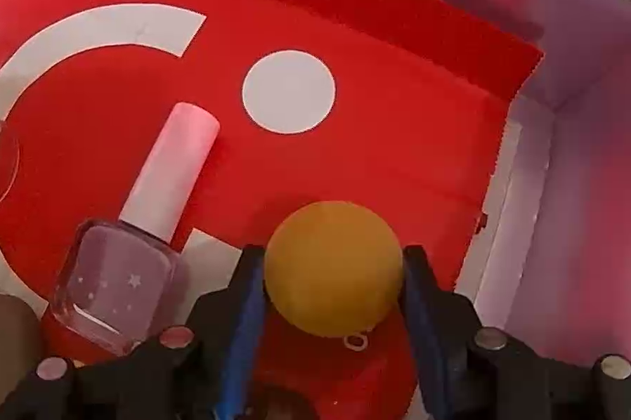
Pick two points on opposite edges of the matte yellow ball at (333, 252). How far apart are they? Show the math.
Actual size ≈ 3.7 cm
Edges: (333, 201), (333, 336)
Apparent size = 336 - 201 = 135 px
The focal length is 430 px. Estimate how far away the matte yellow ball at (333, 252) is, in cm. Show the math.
Distance = focal length · actual size / apparent size = 430 · 3.7 / 135 = 11.8 cm
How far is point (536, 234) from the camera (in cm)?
14.2
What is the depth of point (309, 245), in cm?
11.4
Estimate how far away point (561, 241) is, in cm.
12.5
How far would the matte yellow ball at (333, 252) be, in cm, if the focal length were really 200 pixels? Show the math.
Distance = focal length · actual size / apparent size = 200 · 3.7 / 135 = 5.5 cm
